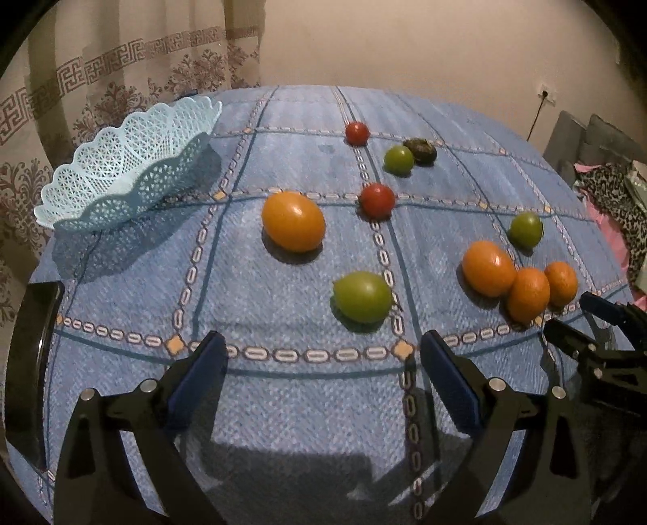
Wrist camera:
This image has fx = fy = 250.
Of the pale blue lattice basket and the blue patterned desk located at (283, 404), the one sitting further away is the pale blue lattice basket.
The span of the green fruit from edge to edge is 32 mm.
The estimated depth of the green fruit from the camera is 121 mm.
